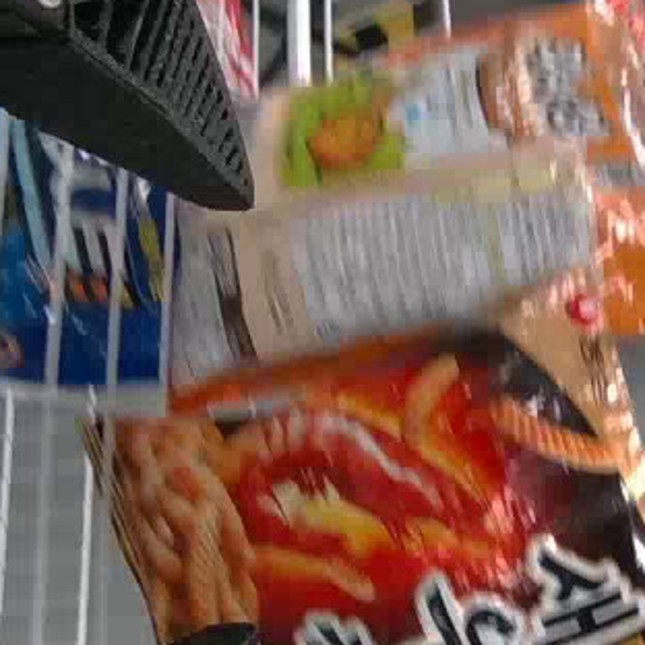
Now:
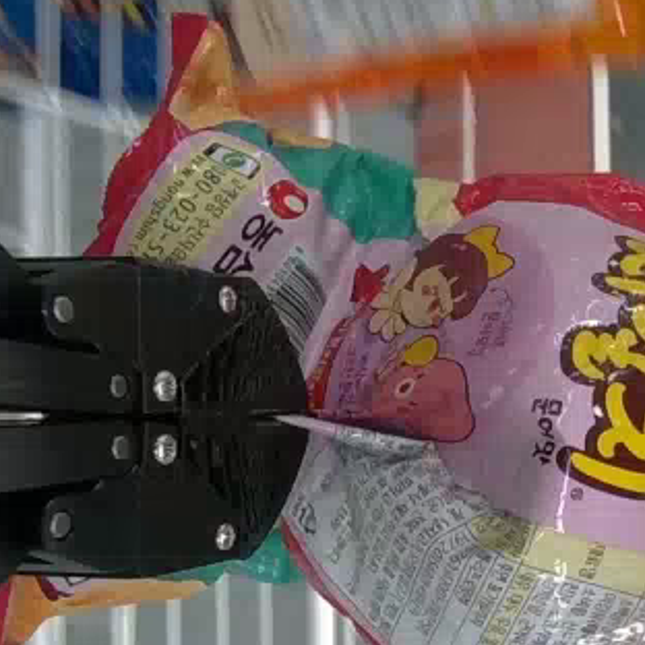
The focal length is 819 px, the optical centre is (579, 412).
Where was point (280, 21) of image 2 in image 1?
[294, 312]
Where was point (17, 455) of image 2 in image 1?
on the gripper
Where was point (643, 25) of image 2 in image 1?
out of view
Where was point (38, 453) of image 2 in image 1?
on the gripper
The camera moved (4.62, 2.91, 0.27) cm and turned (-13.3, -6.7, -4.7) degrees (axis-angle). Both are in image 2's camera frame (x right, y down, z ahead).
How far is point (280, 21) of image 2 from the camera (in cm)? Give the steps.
Match in image 1: (294, 312)
Lens distortion: small
With the camera's turn undone = (294, 312) rotated by (13.3, 6.7, 4.7) degrees = (402, 96)
Disparity in x = 402 − 280 = 122 px
Pixels from centre = 402 − 579 = -177 px
Depth = (focal length × move right − pixels from centre × move ahead) / disparity = (819 × 4.62 − (-177) × 0.27) / 122 = (3783.78 − (-47.79)) / 122 = 3831.57 / 122 = 31.4 cm
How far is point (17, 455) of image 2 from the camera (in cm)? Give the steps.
Match in image 1: it moves with the camera, so can't triangulate
Depth by eye ≈ 9.8 cm
